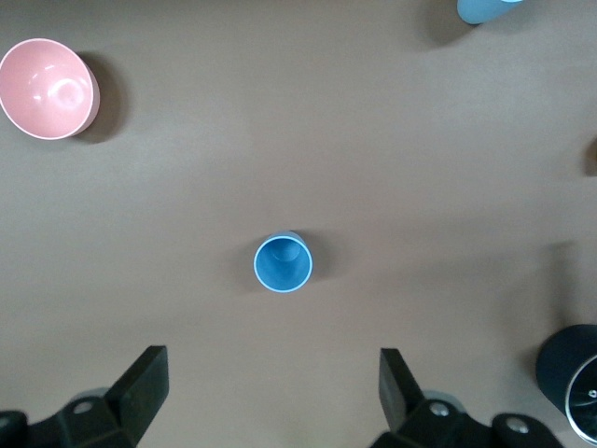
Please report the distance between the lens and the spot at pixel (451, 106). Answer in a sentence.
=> The spot at pixel (451, 106) sits 0.546 m from the camera.
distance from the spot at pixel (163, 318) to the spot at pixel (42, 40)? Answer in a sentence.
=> In the real scene, the spot at pixel (163, 318) and the spot at pixel (42, 40) are separated by 0.446 m, point to point.
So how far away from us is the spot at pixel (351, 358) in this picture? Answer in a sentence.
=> The range from the camera to the spot at pixel (351, 358) is 0.620 m.
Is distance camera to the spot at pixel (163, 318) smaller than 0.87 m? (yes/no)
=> Yes.
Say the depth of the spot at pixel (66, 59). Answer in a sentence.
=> Looking through the camera, the spot at pixel (66, 59) is about 0.519 m away.
